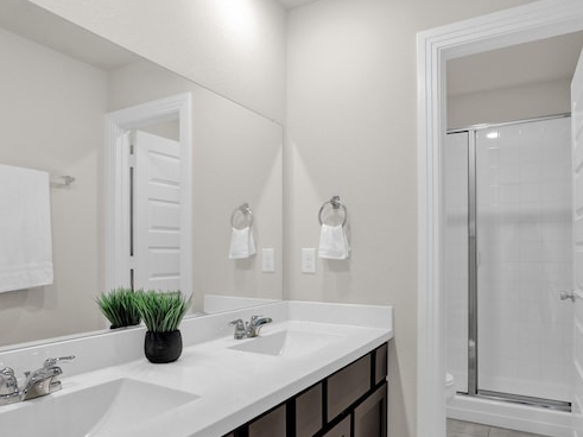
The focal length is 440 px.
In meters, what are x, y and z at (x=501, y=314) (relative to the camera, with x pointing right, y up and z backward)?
(1.64, -0.75, -3.40)

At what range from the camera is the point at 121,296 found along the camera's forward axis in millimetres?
1446

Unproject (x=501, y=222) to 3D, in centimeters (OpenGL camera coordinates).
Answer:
(163, -4, -343)

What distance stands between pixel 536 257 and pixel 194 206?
273 centimetres

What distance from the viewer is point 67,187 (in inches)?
52.1

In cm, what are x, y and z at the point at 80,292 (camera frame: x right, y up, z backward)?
(-65, -23, -134)

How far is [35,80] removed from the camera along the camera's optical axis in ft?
4.12

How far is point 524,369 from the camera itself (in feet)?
10.8

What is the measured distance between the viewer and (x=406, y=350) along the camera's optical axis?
2017 millimetres

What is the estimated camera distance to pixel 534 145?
3.32 m

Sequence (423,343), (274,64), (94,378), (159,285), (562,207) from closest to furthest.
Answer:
(94,378) < (159,285) < (423,343) < (274,64) < (562,207)

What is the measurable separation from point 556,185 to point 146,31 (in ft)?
9.84

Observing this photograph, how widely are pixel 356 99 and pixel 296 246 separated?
80cm

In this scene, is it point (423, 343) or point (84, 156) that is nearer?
point (84, 156)

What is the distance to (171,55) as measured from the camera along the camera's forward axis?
5.71 ft

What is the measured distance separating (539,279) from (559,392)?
2.72ft

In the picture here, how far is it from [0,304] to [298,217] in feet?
4.80

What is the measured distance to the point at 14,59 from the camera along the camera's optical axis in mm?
1217

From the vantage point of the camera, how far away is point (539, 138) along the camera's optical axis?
332cm

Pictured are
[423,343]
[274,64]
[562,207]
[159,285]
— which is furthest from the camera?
[562,207]

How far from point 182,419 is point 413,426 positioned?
1.42m

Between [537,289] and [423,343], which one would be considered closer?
[423,343]

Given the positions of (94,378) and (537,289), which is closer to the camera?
(94,378)
